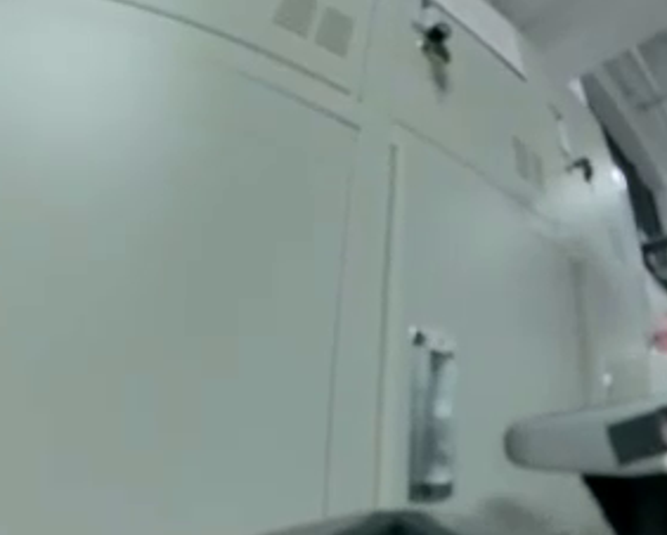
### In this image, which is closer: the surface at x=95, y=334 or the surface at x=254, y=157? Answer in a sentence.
In the depth comparison of the surface at x=95, y=334 and the surface at x=254, y=157, the closer one is the surface at x=95, y=334.

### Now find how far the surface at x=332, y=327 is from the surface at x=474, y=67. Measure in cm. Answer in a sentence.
The vector from the surface at x=474, y=67 to the surface at x=332, y=327 has a length of 39.7 cm.

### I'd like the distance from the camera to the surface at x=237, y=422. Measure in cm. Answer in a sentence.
The depth of the surface at x=237, y=422 is 15.2 cm.

